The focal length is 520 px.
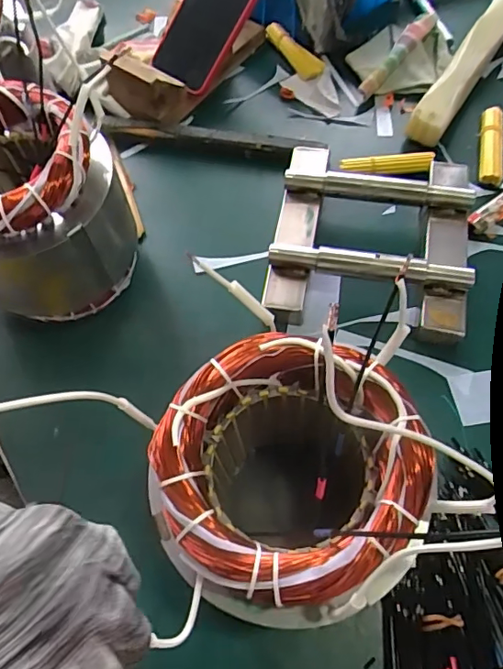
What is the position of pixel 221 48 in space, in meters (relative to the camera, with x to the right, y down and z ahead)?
(-0.033, -0.316, 0.578)

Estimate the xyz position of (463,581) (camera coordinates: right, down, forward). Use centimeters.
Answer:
(15.0, 17.4, 36.9)

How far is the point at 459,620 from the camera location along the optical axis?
1.169 feet

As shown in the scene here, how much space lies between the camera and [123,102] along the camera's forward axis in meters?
0.588

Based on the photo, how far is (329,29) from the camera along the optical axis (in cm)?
65.1

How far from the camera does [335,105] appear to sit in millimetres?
610

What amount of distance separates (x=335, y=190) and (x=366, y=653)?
391mm

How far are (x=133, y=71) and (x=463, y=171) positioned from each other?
1.216 ft

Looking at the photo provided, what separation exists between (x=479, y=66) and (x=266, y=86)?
248 mm

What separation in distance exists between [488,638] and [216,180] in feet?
1.566

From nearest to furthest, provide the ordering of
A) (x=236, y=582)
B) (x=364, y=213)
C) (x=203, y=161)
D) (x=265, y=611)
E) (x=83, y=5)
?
(x=236, y=582), (x=265, y=611), (x=364, y=213), (x=203, y=161), (x=83, y=5)

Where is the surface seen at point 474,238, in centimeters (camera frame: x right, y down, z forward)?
(21.8, -9.4, 51.4)

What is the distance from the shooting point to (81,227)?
0.393 metres

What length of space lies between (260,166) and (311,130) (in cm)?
8.0

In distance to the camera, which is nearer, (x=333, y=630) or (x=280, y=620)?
(x=280, y=620)

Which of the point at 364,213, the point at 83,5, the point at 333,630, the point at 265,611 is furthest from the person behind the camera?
the point at 83,5

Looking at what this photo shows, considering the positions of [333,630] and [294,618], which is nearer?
[294,618]

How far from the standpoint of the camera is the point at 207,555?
0.237m

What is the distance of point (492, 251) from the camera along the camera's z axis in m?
0.518

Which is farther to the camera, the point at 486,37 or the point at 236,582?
the point at 486,37

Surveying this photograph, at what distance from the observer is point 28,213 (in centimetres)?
36.4

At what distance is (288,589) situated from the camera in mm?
230

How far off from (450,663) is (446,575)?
0.053 metres
